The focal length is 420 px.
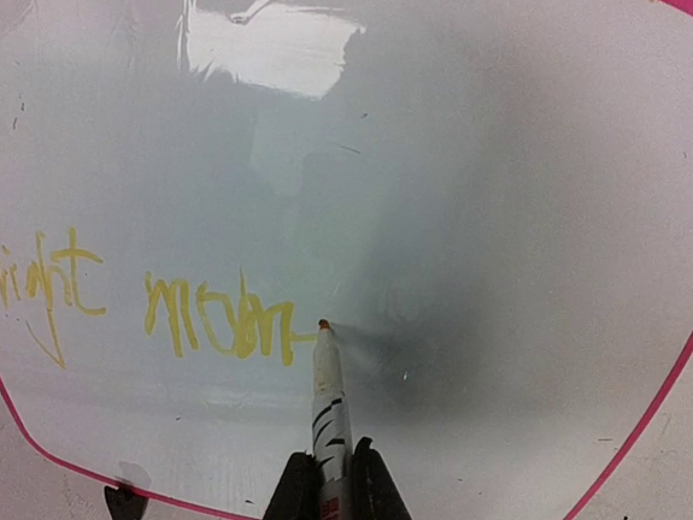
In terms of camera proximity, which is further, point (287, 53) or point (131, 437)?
point (131, 437)

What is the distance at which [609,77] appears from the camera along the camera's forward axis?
0.330 feet

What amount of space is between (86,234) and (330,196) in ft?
0.308

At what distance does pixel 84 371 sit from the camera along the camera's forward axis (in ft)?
0.552

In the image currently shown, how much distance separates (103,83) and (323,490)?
133 millimetres

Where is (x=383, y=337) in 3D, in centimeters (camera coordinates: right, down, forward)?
(1.3, 2.8, 14.6)

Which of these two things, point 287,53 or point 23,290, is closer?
point 287,53

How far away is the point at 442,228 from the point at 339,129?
0.144ft

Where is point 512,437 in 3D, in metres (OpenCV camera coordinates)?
(0.077, 0.081, 0.168)

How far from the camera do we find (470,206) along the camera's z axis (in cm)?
12.3

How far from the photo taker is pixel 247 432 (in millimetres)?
175

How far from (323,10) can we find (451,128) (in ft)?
0.161

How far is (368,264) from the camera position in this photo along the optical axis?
5.27 inches

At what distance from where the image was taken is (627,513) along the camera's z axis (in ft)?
0.746

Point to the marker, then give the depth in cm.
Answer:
[329,405], 10.6 cm

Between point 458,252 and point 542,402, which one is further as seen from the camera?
point 542,402

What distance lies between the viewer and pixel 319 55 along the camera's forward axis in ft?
0.347

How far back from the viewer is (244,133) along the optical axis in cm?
11.7
